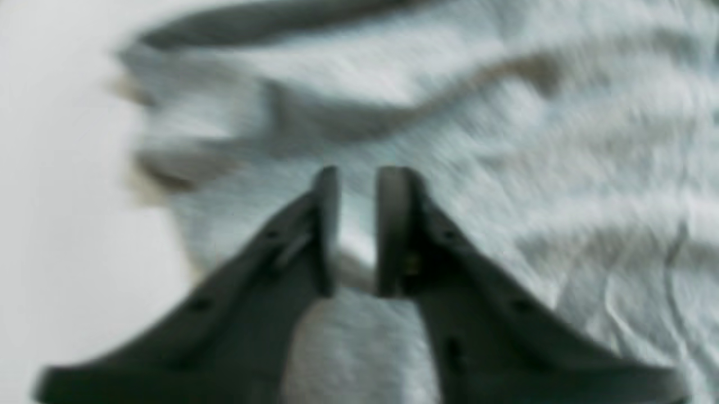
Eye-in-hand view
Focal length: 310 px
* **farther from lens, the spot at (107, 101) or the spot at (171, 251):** spot at (107, 101)
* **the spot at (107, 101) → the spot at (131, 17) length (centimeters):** 6.2
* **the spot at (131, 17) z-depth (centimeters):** 20.8
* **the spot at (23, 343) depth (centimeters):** 18.3
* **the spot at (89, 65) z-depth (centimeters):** 20.9
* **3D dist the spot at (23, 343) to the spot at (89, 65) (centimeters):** 18.6
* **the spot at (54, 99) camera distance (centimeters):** 21.0
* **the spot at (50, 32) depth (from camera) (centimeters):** 22.2
